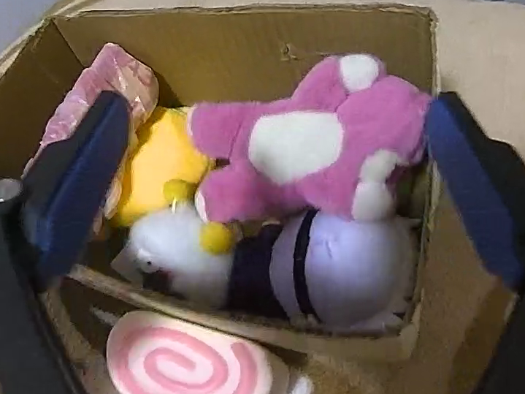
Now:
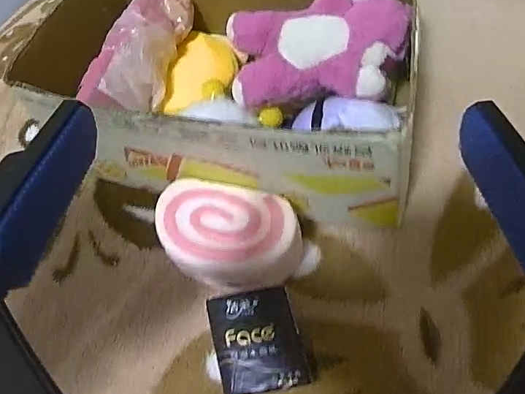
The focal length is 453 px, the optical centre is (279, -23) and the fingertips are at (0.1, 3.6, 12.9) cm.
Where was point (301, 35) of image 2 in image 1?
[278, 139]
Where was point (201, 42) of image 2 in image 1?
[168, 123]
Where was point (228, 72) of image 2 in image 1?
[196, 169]
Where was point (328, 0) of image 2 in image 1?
[316, 89]
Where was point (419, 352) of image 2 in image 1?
out of view
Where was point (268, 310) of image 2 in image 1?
out of view
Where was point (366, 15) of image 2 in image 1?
[367, 112]
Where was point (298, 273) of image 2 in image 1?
out of view
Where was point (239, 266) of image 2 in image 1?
out of view
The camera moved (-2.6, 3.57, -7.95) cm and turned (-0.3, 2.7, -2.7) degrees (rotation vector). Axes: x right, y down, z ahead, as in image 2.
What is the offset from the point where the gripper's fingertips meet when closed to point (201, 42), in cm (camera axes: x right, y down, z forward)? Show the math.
Same point in image 1: (168, 123)
Lens distortion: too large to triangulate
Depth ~ 33.9 cm
Right of the camera ~ -6.0 cm
Down from the camera ~ 4.9 cm
From the fingertips = (right, down, depth) - fingertips = (-6.0, 4.9, 33.9) - (0.1, 3.6, 12.9) = (-6.1, 1.3, 21.0) cm
If I closed now, would that point be between the fingertips? no
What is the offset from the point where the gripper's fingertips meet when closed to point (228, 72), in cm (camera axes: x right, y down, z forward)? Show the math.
Same point in image 1: (196, 169)
Lens distortion: too large to triangulate
Depth ~ 32.3 cm
Right of the camera = (x - centre x) * depth / focal length = (228 - 279) * 32.3 / 453 = -3.6 cm
Down from the camera = (y - centre y) * depth / focal length = (72 - (-23)) * 32.3 / 453 = 6.8 cm
From the fingertips = (right, down, depth) - fingertips = (-3.6, 6.8, 32.3) - (0.1, 3.6, 12.9) = (-3.7, 3.2, 19.4) cm
If I closed now, would that point be between the fingertips? no
